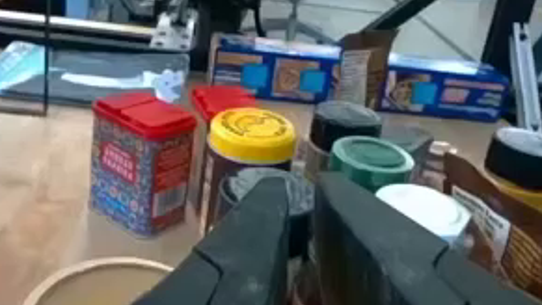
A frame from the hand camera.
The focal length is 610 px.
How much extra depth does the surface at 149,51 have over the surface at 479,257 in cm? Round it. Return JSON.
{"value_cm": 45}
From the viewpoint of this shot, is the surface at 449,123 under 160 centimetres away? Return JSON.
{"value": true}
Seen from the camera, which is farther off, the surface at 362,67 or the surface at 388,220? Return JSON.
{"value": "surface at 362,67"}
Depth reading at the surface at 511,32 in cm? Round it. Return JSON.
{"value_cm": 76}
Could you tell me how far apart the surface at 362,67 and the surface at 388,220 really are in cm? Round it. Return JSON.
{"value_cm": 47}
